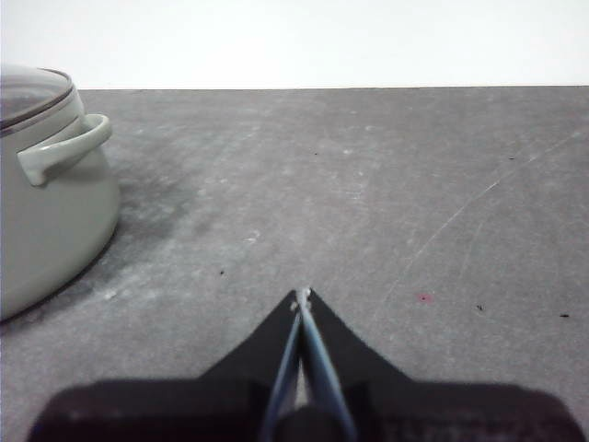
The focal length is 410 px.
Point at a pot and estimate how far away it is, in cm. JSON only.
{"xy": [51, 203], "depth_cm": 29.1}
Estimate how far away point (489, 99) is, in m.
0.640
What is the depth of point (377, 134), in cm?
55.8
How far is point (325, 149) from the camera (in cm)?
53.0
